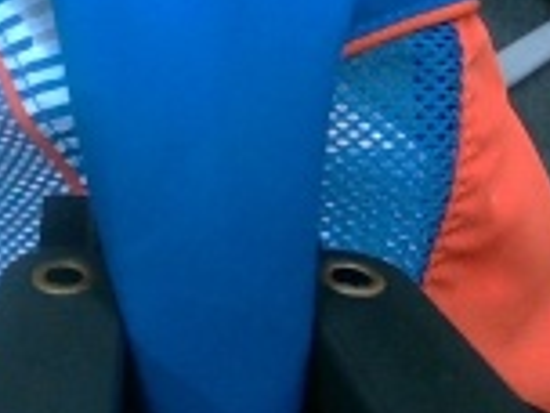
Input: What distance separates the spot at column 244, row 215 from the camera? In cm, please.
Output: 7.2 centimeters.
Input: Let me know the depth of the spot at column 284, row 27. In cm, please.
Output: Approximately 7.2 centimeters.
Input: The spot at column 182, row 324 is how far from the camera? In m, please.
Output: Looks like 0.073 meters.
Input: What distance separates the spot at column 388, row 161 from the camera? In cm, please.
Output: About 10.3 centimeters.
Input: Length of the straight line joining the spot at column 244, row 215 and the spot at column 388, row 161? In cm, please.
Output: Estimated: 3.6 centimeters.
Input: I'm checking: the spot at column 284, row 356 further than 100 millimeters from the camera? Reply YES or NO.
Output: NO
